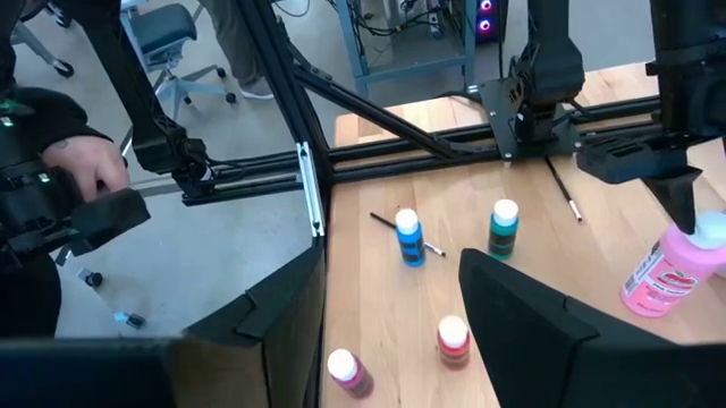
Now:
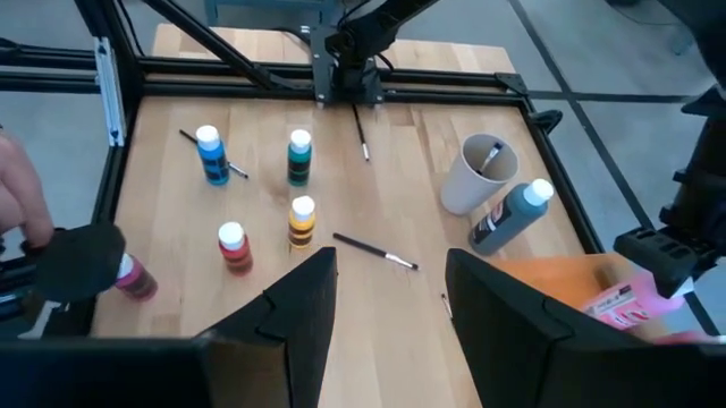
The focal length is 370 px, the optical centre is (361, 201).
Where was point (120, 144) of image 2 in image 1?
[321, 234]
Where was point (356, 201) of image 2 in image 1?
[578, 272]
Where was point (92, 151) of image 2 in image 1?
[281, 231]
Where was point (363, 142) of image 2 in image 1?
[569, 198]
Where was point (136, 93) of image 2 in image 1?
[328, 184]
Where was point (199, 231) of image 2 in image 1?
[405, 320]
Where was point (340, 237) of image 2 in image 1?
hidden
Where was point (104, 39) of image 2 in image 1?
[305, 143]
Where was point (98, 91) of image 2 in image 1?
[300, 188]
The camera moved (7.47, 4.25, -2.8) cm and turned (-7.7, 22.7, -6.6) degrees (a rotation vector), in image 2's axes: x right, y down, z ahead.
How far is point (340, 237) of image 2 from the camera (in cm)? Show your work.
Same point in image 1: hidden, so can't triangulate
Depth ≈ 54.2 cm
